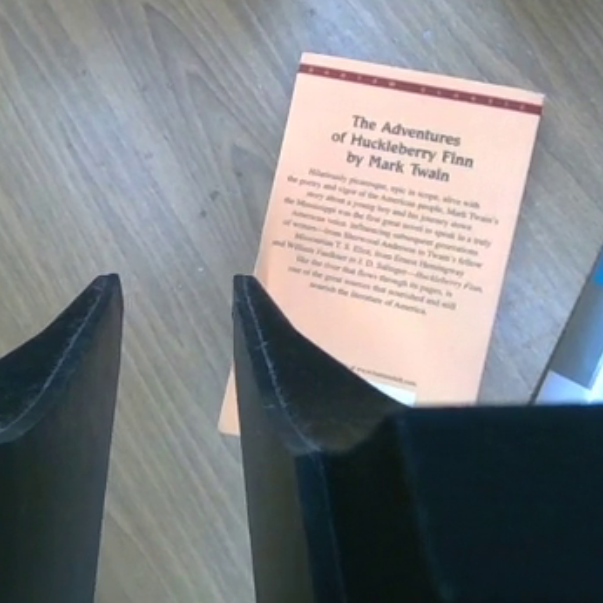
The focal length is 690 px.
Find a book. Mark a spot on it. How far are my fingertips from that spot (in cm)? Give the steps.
Where the fingertips would meet: pixel (175, 293), depth ≈ 14.9 cm
Book: pixel (401, 171), depth ≈ 30.1 cm
Ahead = object depth − fingertip depth = 30.1 − 14.9 = 15.2 cm
Right of the fingertips ≈ 9.3 cm
Down from the fingertips ≈ -3.3 cm
Total distance = √(ahead² + right² + down²) = √(15.2² + 9.3² + (-3.3)²) = 18.1 cm
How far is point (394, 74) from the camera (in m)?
0.303
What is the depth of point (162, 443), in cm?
34.5
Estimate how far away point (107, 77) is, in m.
0.365
